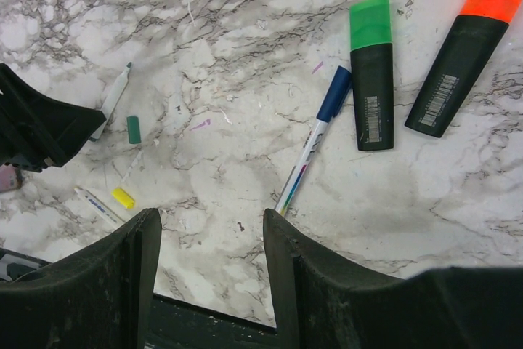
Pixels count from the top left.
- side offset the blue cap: Right by 95 millimeters.
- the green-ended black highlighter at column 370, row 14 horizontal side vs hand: Right.
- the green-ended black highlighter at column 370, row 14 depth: 217 millimeters.
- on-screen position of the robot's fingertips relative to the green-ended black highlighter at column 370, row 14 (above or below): Below.
